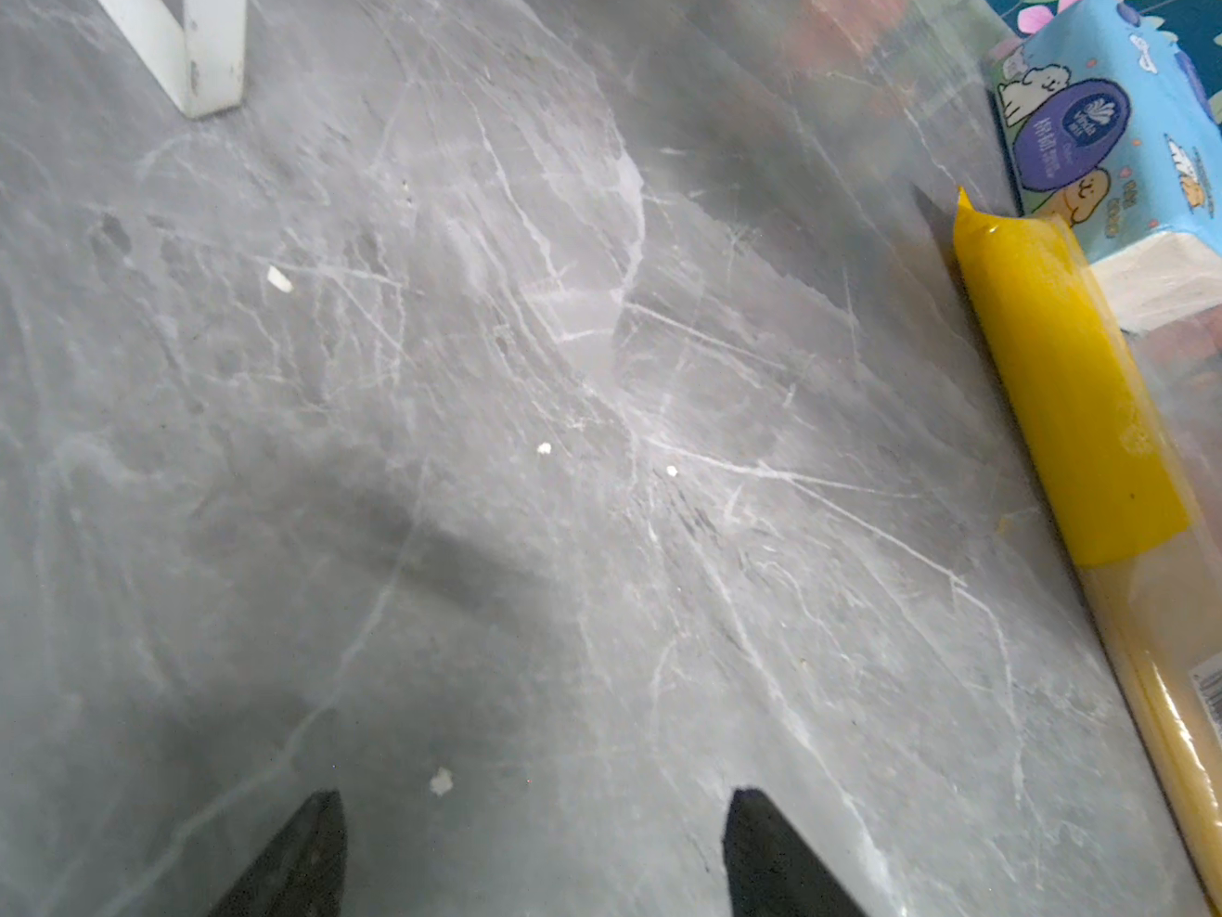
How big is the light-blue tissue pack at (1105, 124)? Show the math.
Physical size: about 15.9 cm
Edge pixels: (1064, 11), (1175, 317)
Size in the image = sqrt((1175 - 1064)^2 + (317 - 11)^2) = 326 px
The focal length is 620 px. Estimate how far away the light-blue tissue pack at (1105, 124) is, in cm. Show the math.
Distance from the camera = focal length * physical size / size in the image = 620 * 15.9 / 326 = 30.2 cm
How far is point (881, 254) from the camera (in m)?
0.256
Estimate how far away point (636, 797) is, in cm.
14.2
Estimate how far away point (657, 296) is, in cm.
18.8
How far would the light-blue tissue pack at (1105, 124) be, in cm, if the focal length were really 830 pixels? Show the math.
Distance from the camera = focal length * physical size / size in the image = 830 * 15.9 / 326 = 40.5 cm
